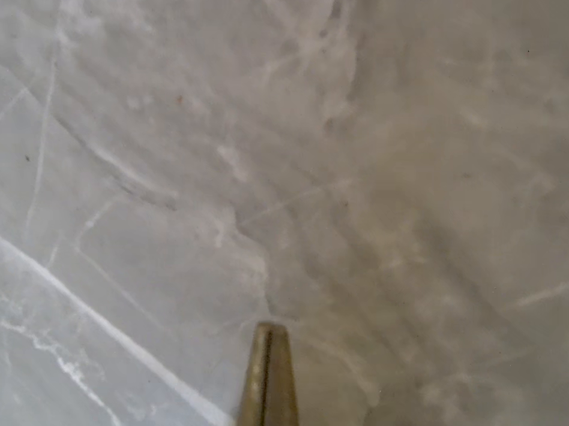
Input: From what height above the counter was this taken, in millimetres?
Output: 92 mm
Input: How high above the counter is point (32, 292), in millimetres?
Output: 0 mm
